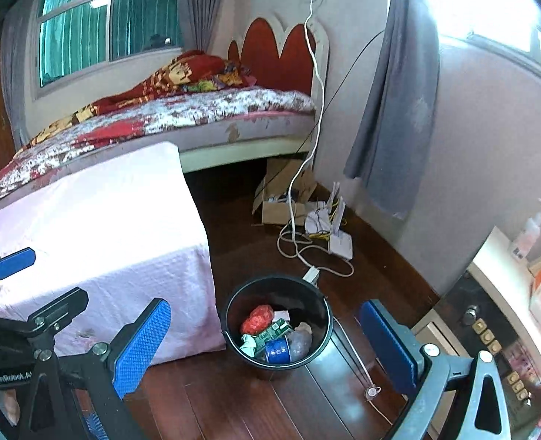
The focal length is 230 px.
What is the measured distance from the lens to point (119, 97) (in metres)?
1.276

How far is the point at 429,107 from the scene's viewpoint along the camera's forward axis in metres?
0.462

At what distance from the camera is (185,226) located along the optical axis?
0.368 metres

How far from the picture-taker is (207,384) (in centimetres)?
50.4

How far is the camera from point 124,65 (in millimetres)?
1406

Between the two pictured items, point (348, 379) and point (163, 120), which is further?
point (163, 120)

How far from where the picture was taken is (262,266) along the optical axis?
34.47 inches

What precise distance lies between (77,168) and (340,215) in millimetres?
1114

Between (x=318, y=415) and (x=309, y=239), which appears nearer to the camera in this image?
(x=318, y=415)

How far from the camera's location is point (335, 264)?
89.3 cm

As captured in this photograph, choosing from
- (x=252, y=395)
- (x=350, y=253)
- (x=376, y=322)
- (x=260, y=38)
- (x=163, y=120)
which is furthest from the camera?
(x=260, y=38)

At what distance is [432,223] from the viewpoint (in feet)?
2.234

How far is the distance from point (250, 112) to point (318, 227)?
59.8cm

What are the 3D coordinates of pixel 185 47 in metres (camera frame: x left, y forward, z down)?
(0.776, 1.569, -1.645)

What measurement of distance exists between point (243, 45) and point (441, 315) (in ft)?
6.758

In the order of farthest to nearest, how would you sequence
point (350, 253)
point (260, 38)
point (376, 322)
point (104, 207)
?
point (260, 38) → point (350, 253) → point (104, 207) → point (376, 322)

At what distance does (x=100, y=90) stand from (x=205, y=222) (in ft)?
5.829

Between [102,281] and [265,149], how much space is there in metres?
0.893

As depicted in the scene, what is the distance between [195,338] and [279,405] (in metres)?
0.304

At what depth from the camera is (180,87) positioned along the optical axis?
4.355 feet

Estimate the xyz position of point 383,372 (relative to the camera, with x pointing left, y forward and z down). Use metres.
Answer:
(-0.366, 0.539, 0.477)

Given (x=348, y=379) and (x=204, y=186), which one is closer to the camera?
(x=348, y=379)

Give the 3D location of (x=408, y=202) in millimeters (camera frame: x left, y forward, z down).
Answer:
(-431, 616, -60)
